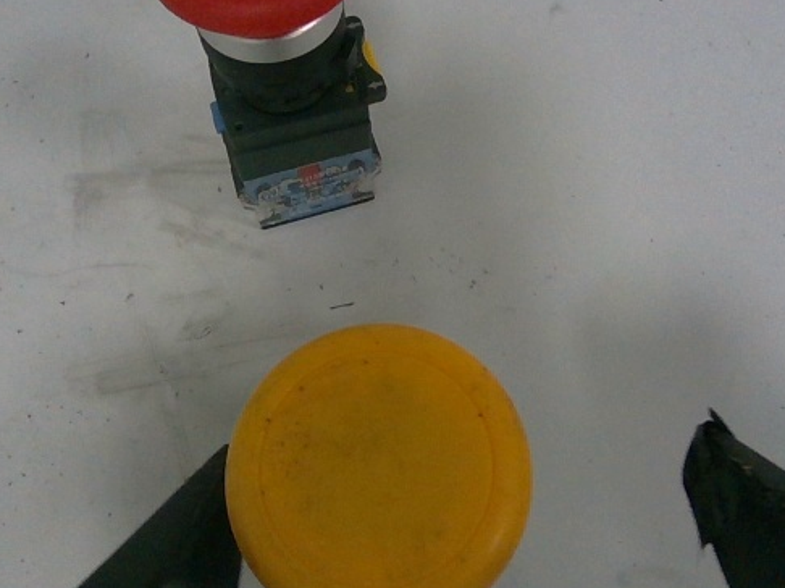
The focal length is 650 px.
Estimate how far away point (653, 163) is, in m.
0.18
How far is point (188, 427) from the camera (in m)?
0.15
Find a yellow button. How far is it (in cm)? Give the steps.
Location: (378, 464)
Edge pixels: (226, 480), (530, 480)
Span in pixels = 530 - 226 = 304 px
Real span ≈ 3.7 cm
Depth = focal length · real span / span in pixels = 650 · 3.7 / 304 = 7.9 cm
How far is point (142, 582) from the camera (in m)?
0.07
